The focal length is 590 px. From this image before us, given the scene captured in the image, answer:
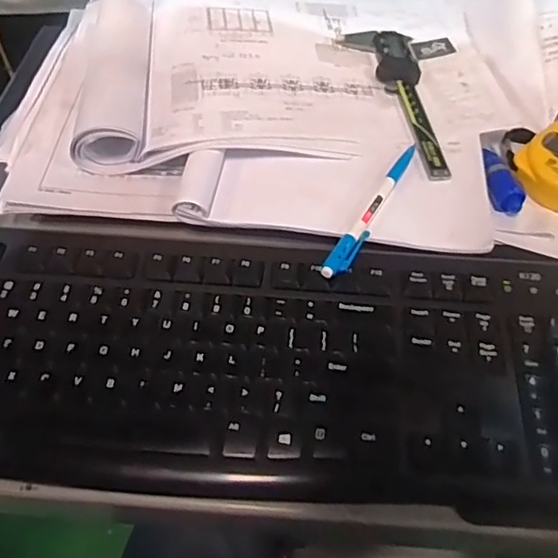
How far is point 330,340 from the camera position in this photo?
0.355 metres

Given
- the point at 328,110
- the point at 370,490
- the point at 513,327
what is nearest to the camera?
the point at 370,490

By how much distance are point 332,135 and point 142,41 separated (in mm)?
188

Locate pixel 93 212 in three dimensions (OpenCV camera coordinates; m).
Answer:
(-0.127, -0.046, 0.406)

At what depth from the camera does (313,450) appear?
0.326 metres

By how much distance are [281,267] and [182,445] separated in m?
0.121

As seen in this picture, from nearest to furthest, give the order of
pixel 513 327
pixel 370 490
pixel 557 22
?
1. pixel 370 490
2. pixel 513 327
3. pixel 557 22

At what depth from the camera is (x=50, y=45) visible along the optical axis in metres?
0.539

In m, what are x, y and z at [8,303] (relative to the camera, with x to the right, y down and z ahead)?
(-0.166, 0.014, 0.373)

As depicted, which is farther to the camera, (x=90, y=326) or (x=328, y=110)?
(x=328, y=110)

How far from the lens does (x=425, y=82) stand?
1.591ft

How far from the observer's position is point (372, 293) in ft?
1.218

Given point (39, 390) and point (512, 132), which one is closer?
point (39, 390)

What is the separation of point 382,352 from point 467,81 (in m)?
0.256

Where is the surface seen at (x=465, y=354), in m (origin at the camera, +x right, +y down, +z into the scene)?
(0.108, 0.043, 0.350)

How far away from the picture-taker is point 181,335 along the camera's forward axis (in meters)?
0.359

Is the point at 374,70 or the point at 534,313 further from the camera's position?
the point at 374,70

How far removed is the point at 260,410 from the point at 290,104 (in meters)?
0.231

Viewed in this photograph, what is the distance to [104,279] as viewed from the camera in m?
0.380

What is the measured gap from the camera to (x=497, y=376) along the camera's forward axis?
344mm

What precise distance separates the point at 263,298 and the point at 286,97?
16.8 cm

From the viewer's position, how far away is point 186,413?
0.338m

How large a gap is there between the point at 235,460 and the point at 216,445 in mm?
13
